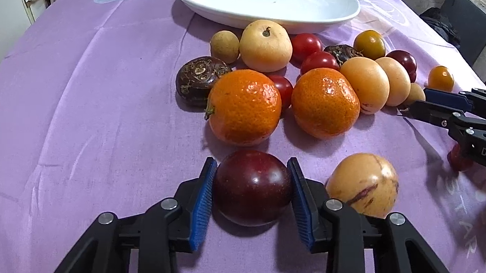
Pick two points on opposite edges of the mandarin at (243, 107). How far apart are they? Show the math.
Physical span ≈ 4.1 cm
Endpoints: (208, 101), (280, 114)
Apparent span = √((280 − 208)² + (114 − 101)²) = 73 px
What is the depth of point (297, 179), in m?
0.10
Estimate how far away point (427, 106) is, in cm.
14.3
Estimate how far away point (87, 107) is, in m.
0.15
